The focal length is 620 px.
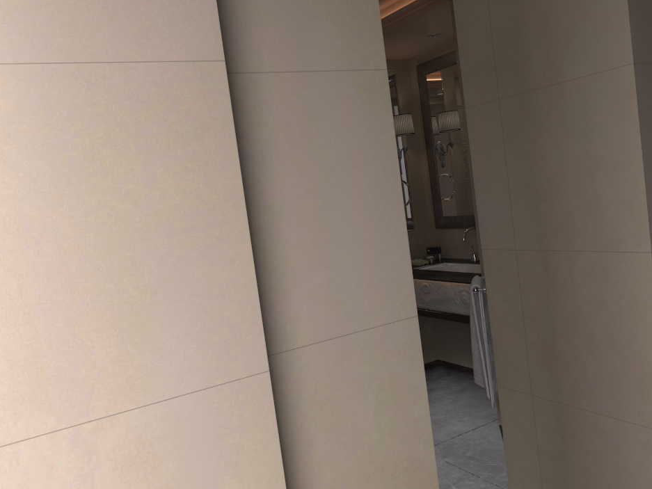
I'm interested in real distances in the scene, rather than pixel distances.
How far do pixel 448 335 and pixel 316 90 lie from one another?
12.7 ft

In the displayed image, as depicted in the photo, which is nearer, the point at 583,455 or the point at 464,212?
the point at 583,455

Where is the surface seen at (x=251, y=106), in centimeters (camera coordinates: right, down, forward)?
(-17, -31, 137)

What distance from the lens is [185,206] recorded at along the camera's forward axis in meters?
1.18

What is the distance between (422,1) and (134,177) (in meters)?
2.96

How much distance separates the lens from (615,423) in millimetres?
2330

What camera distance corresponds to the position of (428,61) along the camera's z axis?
15.7 feet

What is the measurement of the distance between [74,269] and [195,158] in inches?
11.9

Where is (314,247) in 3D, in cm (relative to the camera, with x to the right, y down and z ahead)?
(-3, 1, 145)

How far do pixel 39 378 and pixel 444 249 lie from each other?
4220mm

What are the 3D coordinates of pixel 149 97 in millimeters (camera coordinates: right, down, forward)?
(-330, -275, 1147)

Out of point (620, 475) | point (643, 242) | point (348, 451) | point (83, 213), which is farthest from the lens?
point (620, 475)

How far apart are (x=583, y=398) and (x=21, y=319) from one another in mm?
2123

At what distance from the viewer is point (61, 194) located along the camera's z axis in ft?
3.52

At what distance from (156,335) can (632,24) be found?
1828 mm

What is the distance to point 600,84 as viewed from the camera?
7.08ft

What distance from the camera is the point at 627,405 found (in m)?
2.27

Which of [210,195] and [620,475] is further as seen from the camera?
[620,475]

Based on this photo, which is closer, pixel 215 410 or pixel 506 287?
pixel 215 410

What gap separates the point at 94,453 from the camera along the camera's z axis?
110cm

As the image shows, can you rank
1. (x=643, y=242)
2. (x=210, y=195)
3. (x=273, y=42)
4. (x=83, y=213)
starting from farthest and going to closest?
1. (x=643, y=242)
2. (x=273, y=42)
3. (x=210, y=195)
4. (x=83, y=213)

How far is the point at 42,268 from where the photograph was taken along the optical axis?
106 centimetres

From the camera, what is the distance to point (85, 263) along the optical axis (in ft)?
3.59
